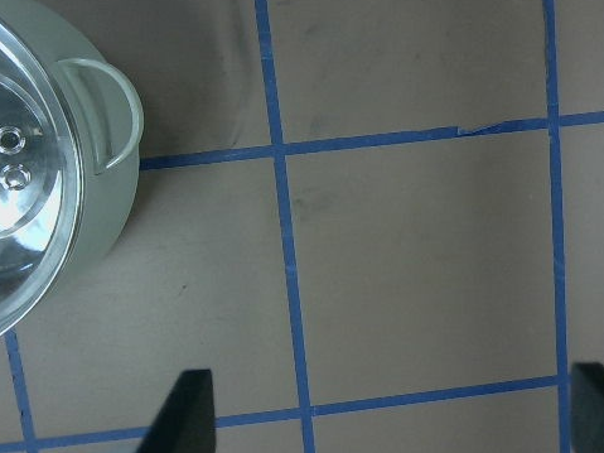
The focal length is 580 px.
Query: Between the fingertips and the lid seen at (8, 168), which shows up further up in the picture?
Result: In the picture, the lid seen at (8, 168) appears further up.
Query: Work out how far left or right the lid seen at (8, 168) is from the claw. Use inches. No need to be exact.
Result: That's 10 inches left.
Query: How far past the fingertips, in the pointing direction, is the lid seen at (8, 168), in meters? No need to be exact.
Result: 0.28 meters in the pointing direction.
